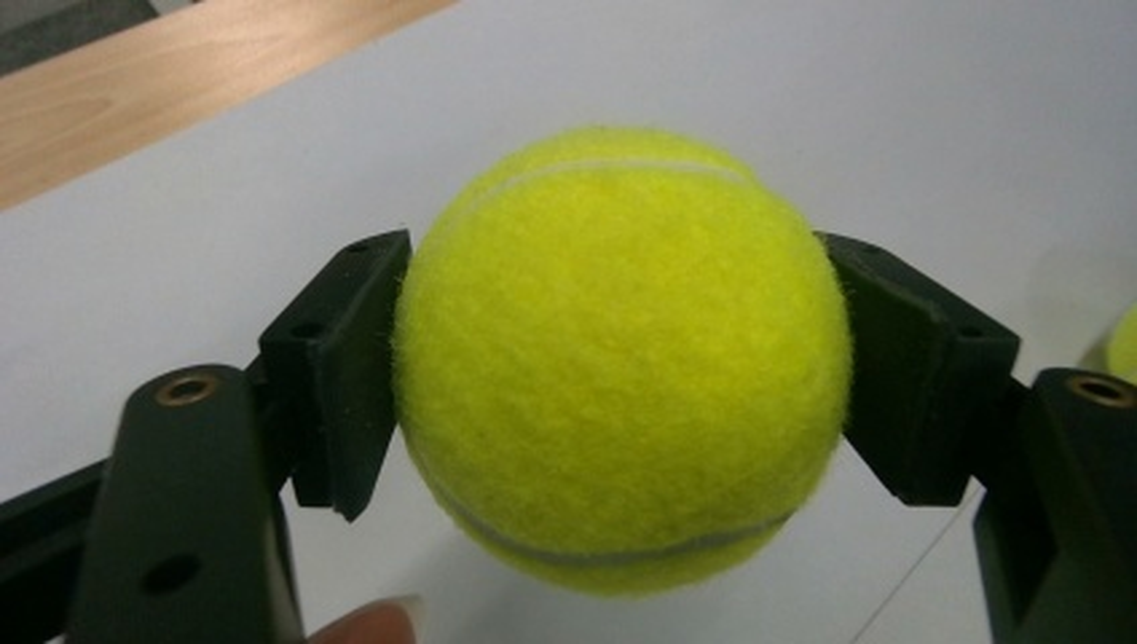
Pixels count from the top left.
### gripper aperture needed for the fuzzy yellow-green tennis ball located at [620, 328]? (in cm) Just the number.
6.6

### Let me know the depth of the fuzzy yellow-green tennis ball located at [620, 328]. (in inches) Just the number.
2.9

